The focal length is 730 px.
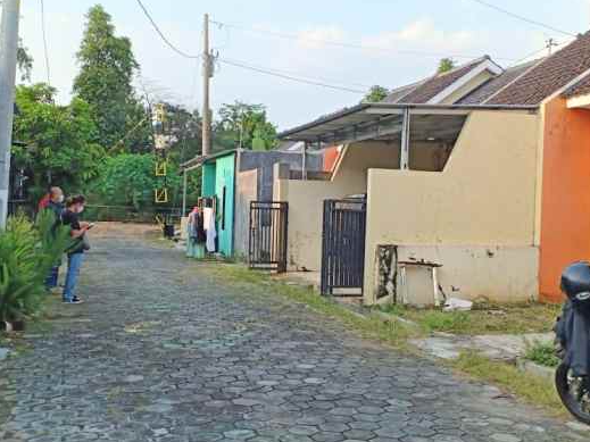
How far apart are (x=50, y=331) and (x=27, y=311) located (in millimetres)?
371

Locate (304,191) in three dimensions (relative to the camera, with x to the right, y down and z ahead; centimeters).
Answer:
(21, -69, 1708)

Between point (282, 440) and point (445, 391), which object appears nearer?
point (282, 440)

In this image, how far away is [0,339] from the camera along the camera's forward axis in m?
8.00

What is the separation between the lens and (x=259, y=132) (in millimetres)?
39983

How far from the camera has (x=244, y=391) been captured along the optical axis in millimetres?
6178

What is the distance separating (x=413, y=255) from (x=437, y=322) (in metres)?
1.80

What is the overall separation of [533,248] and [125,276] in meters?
8.06

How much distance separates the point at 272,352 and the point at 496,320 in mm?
3761

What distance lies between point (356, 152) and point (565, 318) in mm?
11036

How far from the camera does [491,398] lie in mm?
6353

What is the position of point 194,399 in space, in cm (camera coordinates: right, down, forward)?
(-79, 141, 586)

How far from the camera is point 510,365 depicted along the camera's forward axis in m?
7.58

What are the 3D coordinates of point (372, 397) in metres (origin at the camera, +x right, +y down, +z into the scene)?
(0.64, 1.46, 6.17)

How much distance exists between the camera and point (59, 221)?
1154 centimetres

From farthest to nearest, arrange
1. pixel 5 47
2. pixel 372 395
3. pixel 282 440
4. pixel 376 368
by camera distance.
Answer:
pixel 5 47 > pixel 376 368 > pixel 372 395 > pixel 282 440

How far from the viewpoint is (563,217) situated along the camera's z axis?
1199 centimetres

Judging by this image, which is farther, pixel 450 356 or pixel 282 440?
pixel 450 356

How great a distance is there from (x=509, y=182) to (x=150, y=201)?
27678 mm

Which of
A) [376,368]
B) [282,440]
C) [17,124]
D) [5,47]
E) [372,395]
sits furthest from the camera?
[17,124]

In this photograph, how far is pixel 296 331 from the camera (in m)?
9.41

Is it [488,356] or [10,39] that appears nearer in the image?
[488,356]

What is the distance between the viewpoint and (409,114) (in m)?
11.4
